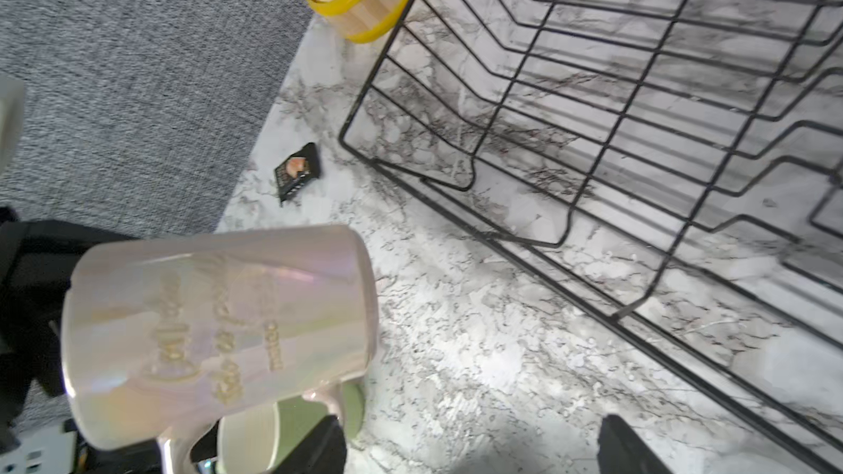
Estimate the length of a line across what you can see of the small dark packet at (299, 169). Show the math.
Actual size ≈ 7.5 cm
Edges: (277, 187), (318, 155)
Apparent size = √((318 − 277)² + (187 − 155)²) = 52 px
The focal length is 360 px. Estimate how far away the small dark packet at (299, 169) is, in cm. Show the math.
Distance = focal length × actual size / apparent size = 360 × 7.5 / 52 = 51.9 cm
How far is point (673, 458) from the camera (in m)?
0.239
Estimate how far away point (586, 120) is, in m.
0.318
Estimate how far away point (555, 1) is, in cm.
36.2
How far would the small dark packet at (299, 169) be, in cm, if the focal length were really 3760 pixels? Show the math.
Distance = focal length × actual size / apparent size = 3760 × 7.5 / 52 = 542.3 cm
